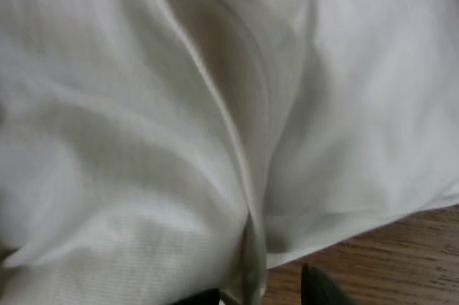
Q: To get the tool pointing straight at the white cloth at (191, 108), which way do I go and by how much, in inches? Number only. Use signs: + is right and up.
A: (-0.7, 1.6)
